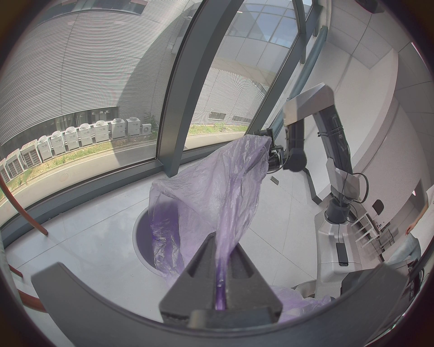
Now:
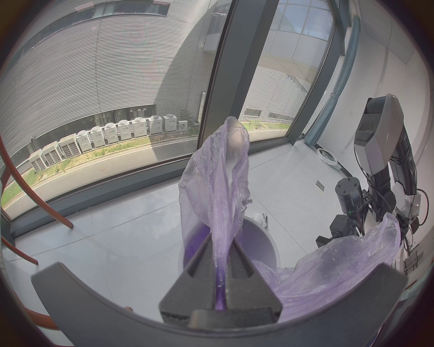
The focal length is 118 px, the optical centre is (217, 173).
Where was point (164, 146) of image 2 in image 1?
[127, 150]
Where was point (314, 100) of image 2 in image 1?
[269, 105]
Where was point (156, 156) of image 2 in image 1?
[119, 162]
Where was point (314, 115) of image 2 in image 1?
[271, 119]
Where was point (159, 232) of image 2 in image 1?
[125, 230]
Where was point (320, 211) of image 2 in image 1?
[274, 202]
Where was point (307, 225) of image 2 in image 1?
[261, 215]
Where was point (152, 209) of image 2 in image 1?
[117, 210]
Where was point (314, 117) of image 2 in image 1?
[270, 120]
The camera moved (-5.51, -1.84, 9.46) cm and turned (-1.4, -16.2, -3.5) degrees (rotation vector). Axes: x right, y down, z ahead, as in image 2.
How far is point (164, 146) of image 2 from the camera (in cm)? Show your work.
Match in image 1: (127, 150)
Lens distortion: too large to triangulate
Estimated depth ≈ 54.9 cm
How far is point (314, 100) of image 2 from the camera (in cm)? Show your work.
Match in image 1: (269, 105)
Lens distortion: too large to triangulate
Estimated depth ≈ 111.0 cm
